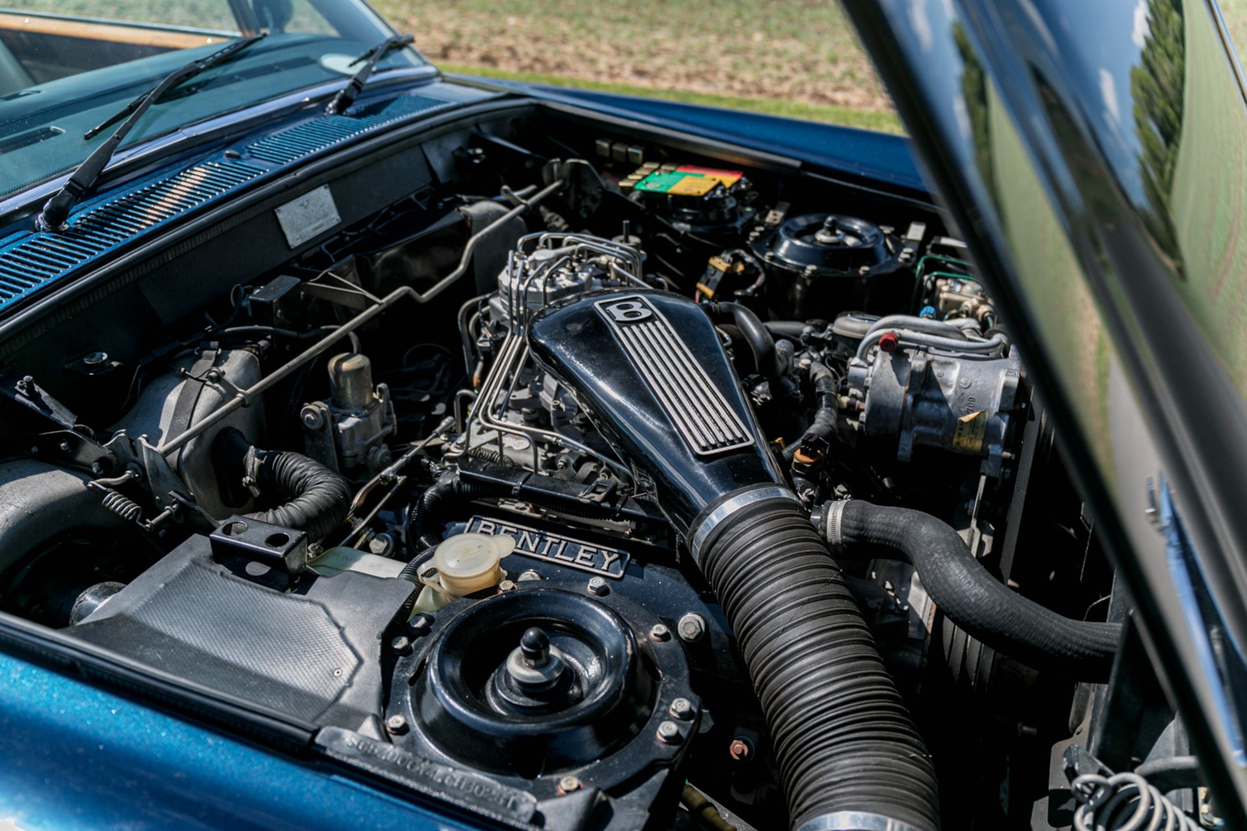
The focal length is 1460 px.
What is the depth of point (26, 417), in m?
1.406
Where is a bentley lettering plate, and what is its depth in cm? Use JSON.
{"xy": [556, 547], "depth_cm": 137.8}
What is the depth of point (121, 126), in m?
1.671
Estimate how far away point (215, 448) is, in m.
1.494
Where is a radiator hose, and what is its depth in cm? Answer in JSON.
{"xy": [971, 589], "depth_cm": 124.8}
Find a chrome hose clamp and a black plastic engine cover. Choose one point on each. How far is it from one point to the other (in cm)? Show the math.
Chrome hose clamp: at (732, 508), depth: about 126.3 cm
Black plastic engine cover: at (656, 393), depth: about 138.0 cm
Difference across the image: about 12.0 cm
Depth difference = 138.0 - 126.3 = 11.7 cm
Straight-line distance = sqrt(difference across the image^2 + depth difference^2) = sqrt(12.0^2 + 11.7^2) = 16.8 cm
